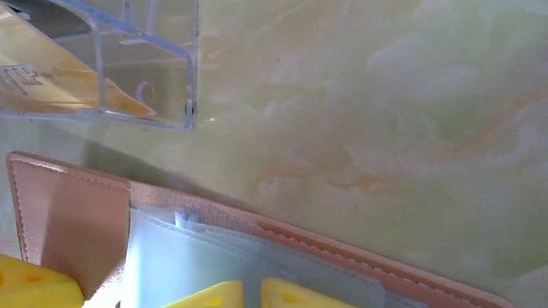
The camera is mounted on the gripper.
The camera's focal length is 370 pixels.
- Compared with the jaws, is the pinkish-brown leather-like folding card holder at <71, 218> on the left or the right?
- left
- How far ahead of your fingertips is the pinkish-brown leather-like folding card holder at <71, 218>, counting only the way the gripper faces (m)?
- 0.048 meters
